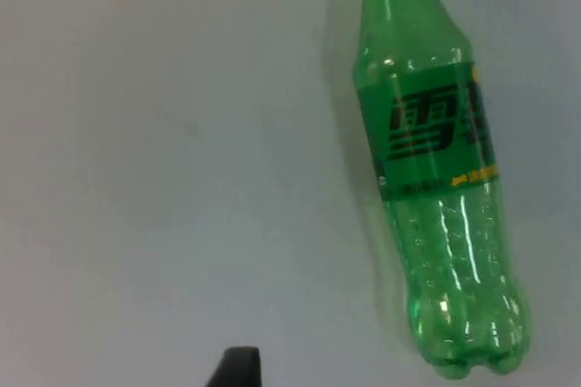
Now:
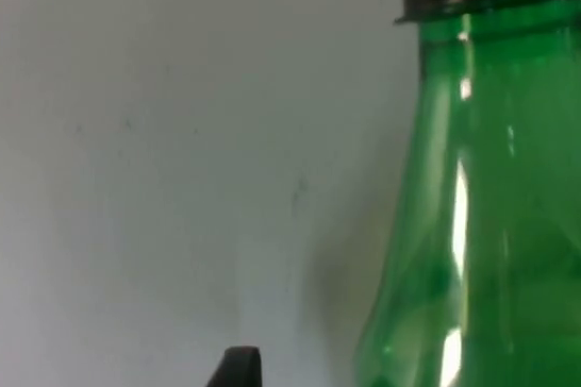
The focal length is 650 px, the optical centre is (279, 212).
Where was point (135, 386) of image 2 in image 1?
[263, 115]
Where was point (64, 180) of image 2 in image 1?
[233, 23]
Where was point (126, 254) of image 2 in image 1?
[258, 55]
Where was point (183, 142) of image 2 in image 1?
[279, 9]
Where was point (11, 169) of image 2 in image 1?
[212, 18]
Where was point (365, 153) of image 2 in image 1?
[347, 15]
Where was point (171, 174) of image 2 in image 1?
[275, 22]
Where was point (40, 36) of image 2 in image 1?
out of view
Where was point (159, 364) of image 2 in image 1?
[272, 104]
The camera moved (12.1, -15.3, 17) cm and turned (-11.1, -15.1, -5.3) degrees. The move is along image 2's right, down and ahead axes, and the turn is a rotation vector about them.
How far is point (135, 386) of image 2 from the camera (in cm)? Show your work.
In image 1: (263, 115)
Lens distortion: small
Corrected for the turn = (263, 115) rotated by (11.1, 15.1, 5.3) degrees = (458, -18)
Disparity in y = -18 - 386 = -404 px
Pixels from centre = -18 - 212 = -230 px
Depth = (focal length · move down - pixels from centre · move ahead) / disparity = (650 · (-15.3) - (-230) · 17) / (-404) = (-9945 - (-3910)) / (-404) = -6035 / (-404) = 14.9 cm
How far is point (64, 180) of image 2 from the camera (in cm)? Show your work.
In image 1: (233, 23)
Lens distortion: small
Corrected for the turn = (233, 23) rotated by (11.1, 15.1, 5.3) degrees = (436, -125)
Disparity in x = 436 - 64 = 372 px
Pixels from centre = 436 - 279 = 157 px
Depth = (focal length · move right - pixels from centre · move ahead) / disparity = (650 · 12.1 - 157 · 17) / 372 = (7865 - 2669) / 372 = 5196 / 372 = 14.0 cm
